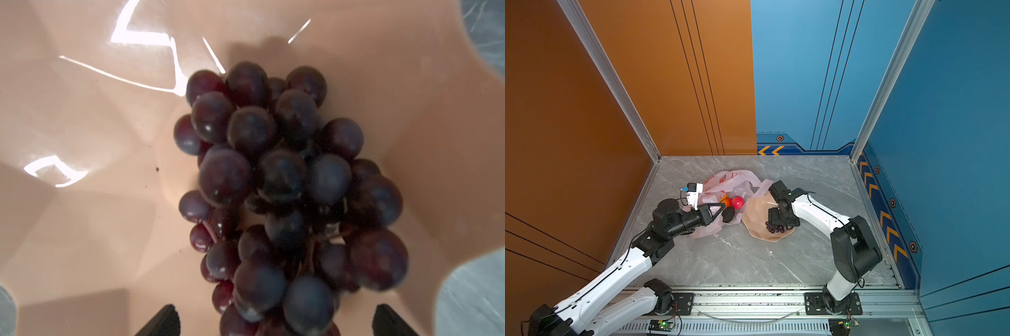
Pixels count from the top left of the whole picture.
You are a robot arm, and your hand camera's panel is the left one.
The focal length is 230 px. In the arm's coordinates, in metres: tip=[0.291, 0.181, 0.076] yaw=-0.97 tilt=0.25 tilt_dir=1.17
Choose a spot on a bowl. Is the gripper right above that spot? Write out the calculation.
Bowl: pixel (80, 216)
Going straight down, the gripper lands at: (277, 317)
Error right in the image ~ -0.122 m
Error up in the image ~ 0.020 m
Image right, in the arm's axes = (cos(yaw), sin(yaw)) = (cos(-0.97), sin(-0.97)) = (0.565, -0.825)
Image up, in the arm's axes = (-sin(yaw), cos(yaw)) = (0.825, 0.565)
Move = error right * image right + error up * image up = -0.122 * (0.565, -0.825) + 0.020 * (0.825, 0.565) = (-0.052, 0.112) m
New position = tip + move = (0.291, 0.181) + (-0.052, 0.112) = (0.239, 0.293) m
Length of the move = sqrt((-0.052)**2 + 0.112**2) = 0.123 m
Lined up (within 0.02 m)? 0.123 >= 0.02, so no
